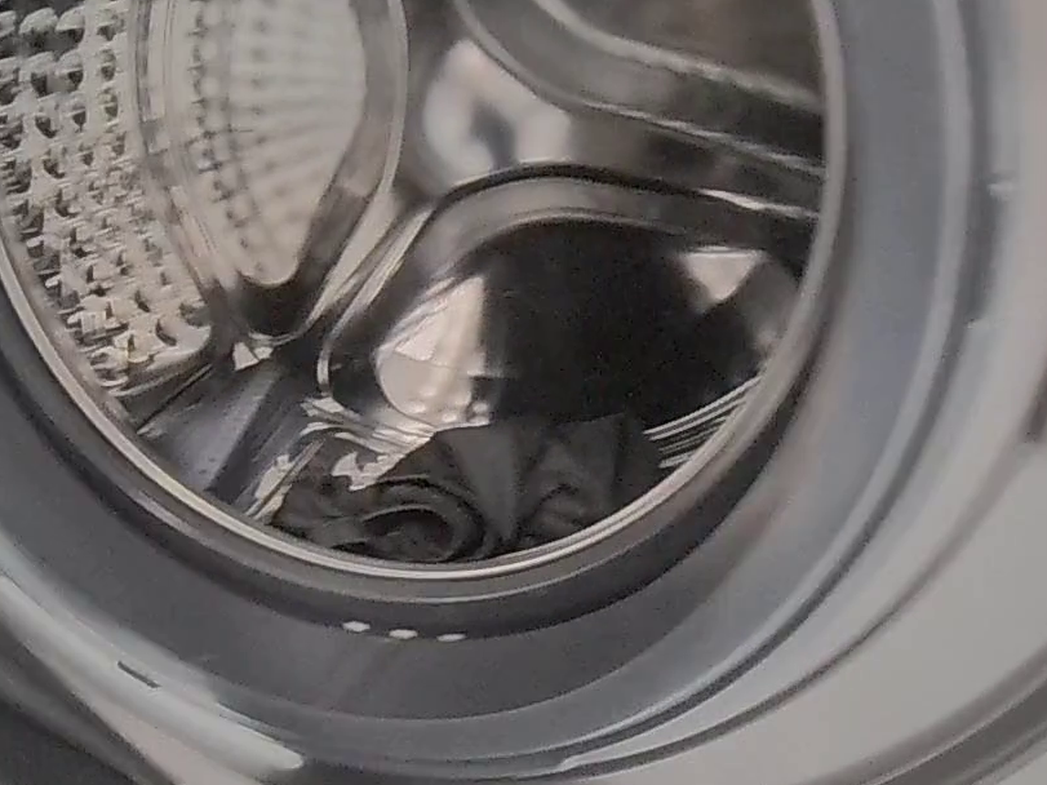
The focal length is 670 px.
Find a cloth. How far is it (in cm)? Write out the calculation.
Pixel: (508, 487)
Edge pixels: (286, 531), (656, 457)
Span in pixels = √((656 - 286)² + (531 - 457)²) = 377 px
Physical span ≈ 18.4 cm
Distance = focal length · physical span / span in pixels = 670 · 18.4 / 377 = 32.7 cm
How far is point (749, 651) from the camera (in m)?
0.14
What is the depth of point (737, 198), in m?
0.34
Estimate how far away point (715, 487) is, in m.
0.19
